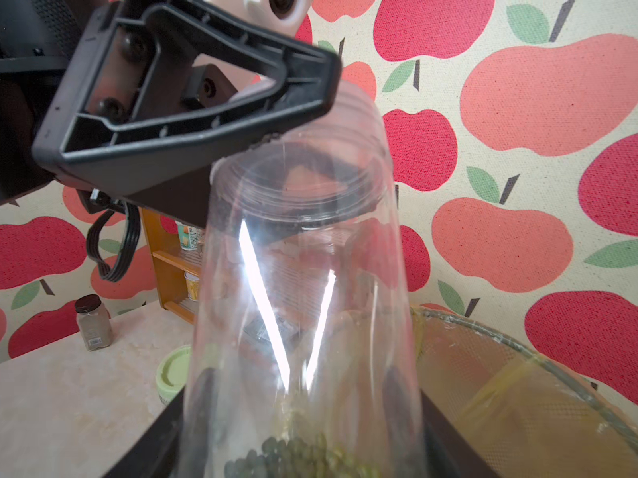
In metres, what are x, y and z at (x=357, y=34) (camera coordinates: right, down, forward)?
(0.074, -0.376, 0.525)

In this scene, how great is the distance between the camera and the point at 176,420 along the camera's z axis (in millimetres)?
70

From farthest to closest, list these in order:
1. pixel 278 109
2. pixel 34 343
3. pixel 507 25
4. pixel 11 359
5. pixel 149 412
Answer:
1. pixel 34 343
2. pixel 11 359
3. pixel 149 412
4. pixel 507 25
5. pixel 278 109

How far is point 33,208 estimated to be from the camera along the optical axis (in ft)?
1.667

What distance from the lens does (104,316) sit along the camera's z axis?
0.545 m

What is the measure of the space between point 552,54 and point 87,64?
51.2 centimetres

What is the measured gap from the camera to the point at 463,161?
465mm

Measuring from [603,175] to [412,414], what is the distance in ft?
1.522

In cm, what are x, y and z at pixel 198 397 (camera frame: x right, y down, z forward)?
(-3.4, 4.1, 7.3)

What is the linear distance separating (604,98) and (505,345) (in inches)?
12.60

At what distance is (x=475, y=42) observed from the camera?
41.7 cm

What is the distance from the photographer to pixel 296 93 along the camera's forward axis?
0.213 ft

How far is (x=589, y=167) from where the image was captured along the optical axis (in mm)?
379

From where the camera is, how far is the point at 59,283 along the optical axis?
22.66 inches

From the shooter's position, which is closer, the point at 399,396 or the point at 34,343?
the point at 399,396

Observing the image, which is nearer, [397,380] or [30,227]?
[397,380]

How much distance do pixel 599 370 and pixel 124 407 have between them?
75.1cm

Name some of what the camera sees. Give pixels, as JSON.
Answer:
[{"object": "mung beans", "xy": [305, 455]}, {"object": "cap", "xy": [296, 181]}]
